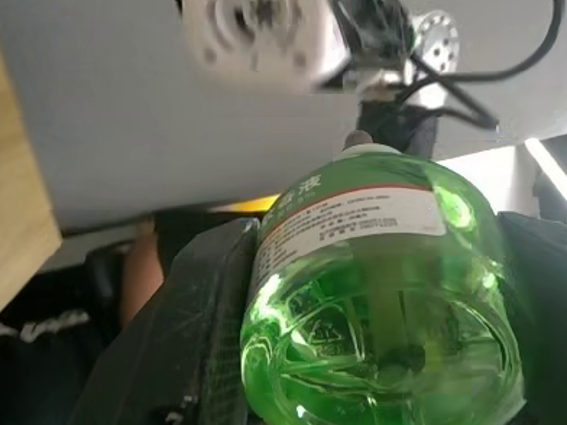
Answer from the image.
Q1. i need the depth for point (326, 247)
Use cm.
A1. 7.5 cm

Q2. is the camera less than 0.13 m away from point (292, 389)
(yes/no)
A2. Yes

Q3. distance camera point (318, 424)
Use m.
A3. 0.088 m

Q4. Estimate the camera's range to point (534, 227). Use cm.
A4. 8.1 cm

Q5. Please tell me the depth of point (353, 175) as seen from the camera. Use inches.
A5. 3.4 in

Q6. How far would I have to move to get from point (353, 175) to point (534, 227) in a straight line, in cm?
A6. 2.8 cm

